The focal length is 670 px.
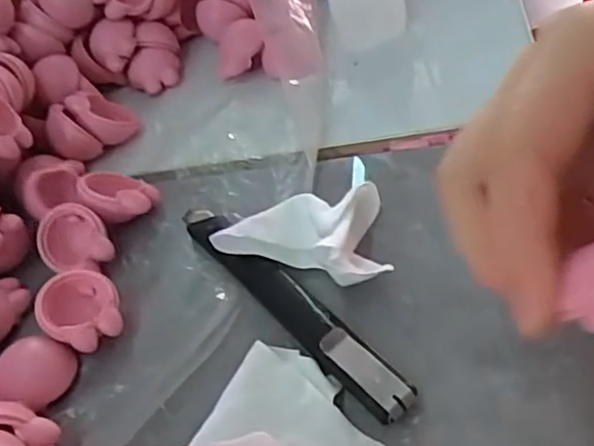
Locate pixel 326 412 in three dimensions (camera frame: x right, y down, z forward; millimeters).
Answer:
(9, 60, 211)

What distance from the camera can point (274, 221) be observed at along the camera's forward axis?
256 millimetres

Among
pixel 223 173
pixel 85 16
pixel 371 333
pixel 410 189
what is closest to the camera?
pixel 371 333

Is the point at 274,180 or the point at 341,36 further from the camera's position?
the point at 341,36

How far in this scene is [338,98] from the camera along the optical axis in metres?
0.325

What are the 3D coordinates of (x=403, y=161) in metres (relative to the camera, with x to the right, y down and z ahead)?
(0.045, -0.026, 0.285)

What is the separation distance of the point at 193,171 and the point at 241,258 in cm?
7.3

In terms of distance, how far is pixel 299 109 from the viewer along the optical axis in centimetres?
31.8

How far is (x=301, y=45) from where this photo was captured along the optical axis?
1.095ft

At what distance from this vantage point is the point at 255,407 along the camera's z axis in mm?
217

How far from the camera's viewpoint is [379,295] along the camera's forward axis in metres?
0.243

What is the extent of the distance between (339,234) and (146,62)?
0.178 meters

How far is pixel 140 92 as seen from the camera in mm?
361

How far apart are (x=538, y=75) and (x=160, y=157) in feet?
0.666

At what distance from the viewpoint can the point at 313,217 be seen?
25.1cm

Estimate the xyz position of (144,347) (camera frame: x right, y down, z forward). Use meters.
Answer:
(-0.058, 0.047, 0.253)

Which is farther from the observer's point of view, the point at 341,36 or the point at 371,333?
the point at 341,36

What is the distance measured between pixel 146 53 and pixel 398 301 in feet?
0.669

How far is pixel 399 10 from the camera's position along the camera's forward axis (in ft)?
1.090

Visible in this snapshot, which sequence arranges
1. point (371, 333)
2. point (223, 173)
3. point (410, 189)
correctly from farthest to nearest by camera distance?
point (223, 173) → point (410, 189) → point (371, 333)

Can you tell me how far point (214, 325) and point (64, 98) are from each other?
155 millimetres

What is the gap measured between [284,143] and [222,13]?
9.7 centimetres

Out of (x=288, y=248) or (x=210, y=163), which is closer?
(x=288, y=248)
